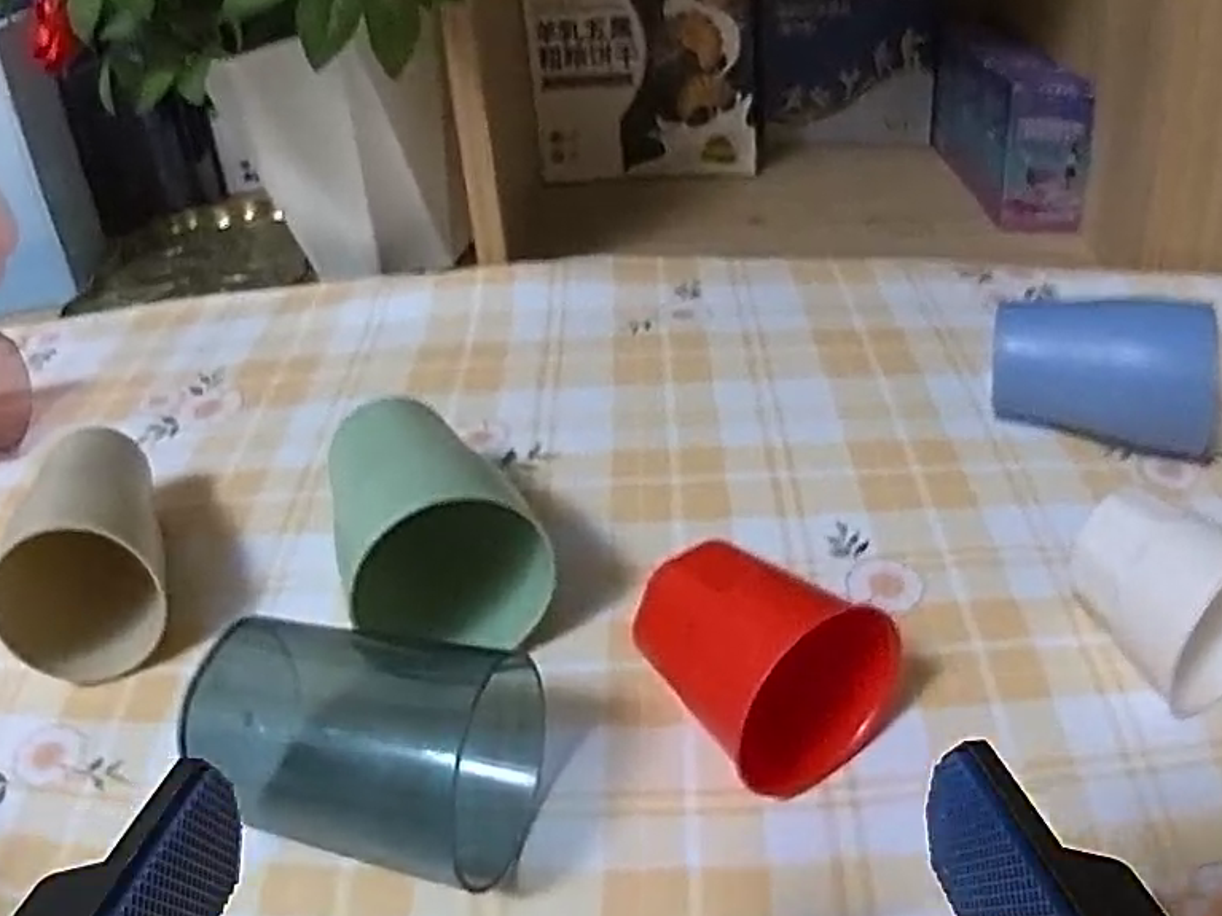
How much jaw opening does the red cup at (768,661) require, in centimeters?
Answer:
Around 5.6 centimeters, I'd say.
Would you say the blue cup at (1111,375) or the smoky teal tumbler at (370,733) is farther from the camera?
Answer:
Looks like the blue cup.
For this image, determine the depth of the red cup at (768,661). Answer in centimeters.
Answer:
Estimated at 26.0 centimeters.
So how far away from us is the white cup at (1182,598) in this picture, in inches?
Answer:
I'd say 10.7 inches.
